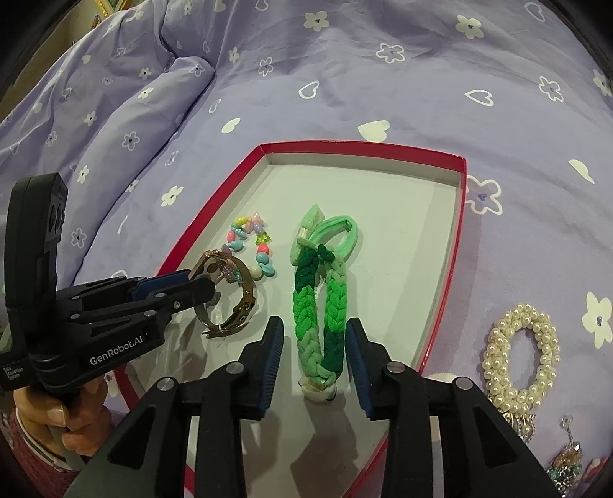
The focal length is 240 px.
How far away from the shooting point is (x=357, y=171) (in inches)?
7.80

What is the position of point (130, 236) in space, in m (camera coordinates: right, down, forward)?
(-0.281, -0.041, 0.286)

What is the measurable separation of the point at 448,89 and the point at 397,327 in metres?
0.276

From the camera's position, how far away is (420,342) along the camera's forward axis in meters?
0.115

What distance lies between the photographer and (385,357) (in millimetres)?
87

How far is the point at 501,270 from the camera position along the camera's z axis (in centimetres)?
11.5

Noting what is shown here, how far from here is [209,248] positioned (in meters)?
0.212

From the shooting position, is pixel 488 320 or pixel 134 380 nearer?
pixel 488 320

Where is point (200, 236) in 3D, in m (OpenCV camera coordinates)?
(-0.107, -0.026, 0.209)

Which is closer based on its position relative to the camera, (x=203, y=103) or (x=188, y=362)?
(x=188, y=362)

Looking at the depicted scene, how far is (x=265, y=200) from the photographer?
0.722 ft

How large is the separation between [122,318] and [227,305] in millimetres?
87

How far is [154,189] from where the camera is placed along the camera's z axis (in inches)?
13.06

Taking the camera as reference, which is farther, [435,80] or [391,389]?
[435,80]

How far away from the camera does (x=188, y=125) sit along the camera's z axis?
1.364 ft

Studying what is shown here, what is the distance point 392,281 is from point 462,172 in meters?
0.101

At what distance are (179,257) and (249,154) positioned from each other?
131mm
